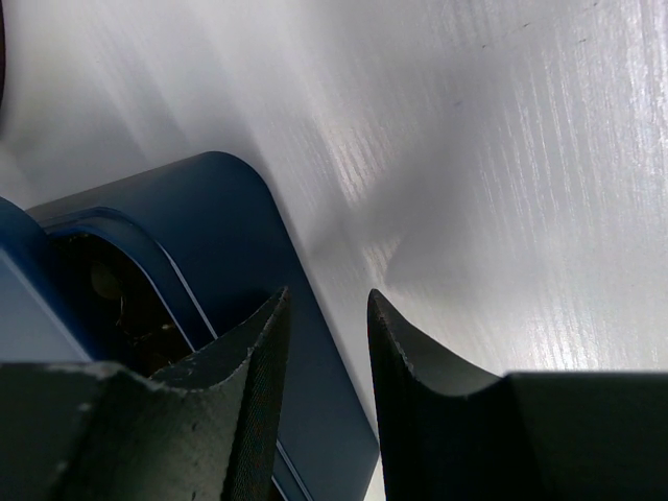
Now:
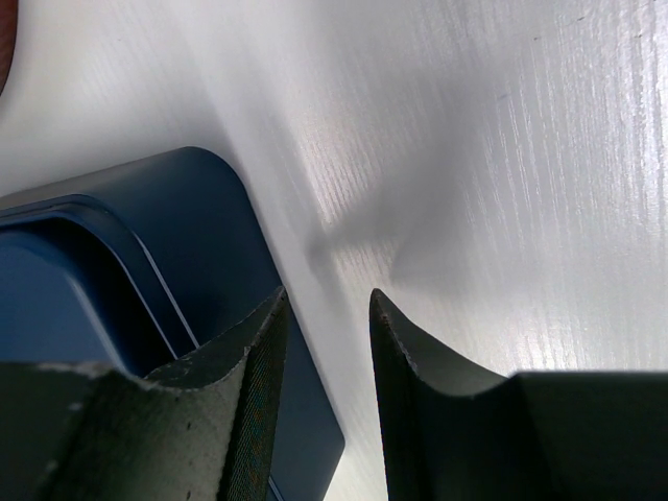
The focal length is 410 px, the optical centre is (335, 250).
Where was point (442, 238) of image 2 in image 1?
[445, 240]
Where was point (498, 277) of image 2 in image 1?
[502, 278]
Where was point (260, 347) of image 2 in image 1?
on the gripper
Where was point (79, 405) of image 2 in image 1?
on the gripper
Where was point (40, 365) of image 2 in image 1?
on the gripper
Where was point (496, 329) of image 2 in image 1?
[501, 329]
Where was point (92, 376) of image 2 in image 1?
on the gripper
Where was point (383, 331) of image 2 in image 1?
on the gripper
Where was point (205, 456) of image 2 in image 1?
on the gripper
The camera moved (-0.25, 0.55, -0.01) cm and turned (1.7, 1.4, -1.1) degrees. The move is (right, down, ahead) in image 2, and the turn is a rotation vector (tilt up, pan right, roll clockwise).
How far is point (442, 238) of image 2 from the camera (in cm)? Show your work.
Same point in image 1: (445, 240)
Lens distortion: small
With the camera's turn undone = (445, 240) rotated by (-1.7, -1.4, 1.1) degrees = (434, 254)
Parallax in y = 254 - 238 = 16 px
Pixels from centre = 254 - 250 = 4 px
Depth = (focal length * move down - pixels from centre * move ahead) / parallax = (410 * 0.55 - 4 * (-0.01)) / 16 = (225.5 - (-0.04)) / 16 = 225.54 / 16 = 14.1 cm
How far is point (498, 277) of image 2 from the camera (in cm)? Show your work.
Same point in image 1: (502, 278)
Lens distortion: small
With the camera's turn undone = (502, 278) rotated by (-1.7, -1.4, 1.1) degrees = (490, 293)
Parallax in y = 293 - 277 = 16 px
Pixels from centre = 293 - 250 = 43 px
Depth = (focal length * move down - pixels from centre * move ahead) / parallax = (410 * 0.55 - 43 * (-0.01)) / 16 = (225.5 - (-0.43)) / 16 = 225.93 / 16 = 14.1 cm
